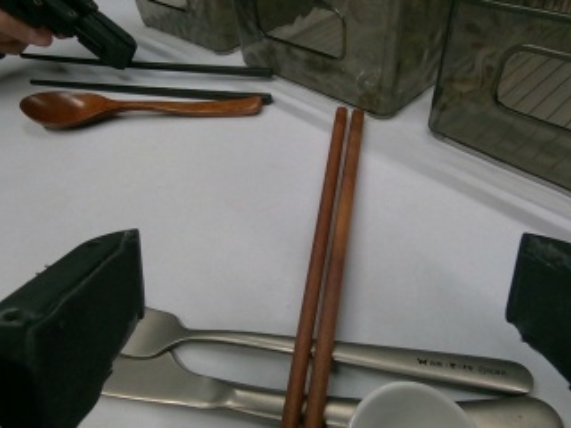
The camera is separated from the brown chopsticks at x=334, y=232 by 18.1 cm.
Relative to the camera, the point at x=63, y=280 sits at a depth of 6.5 cm.
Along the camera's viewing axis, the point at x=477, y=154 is 21.5 cm out.
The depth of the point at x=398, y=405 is 11.6 cm.
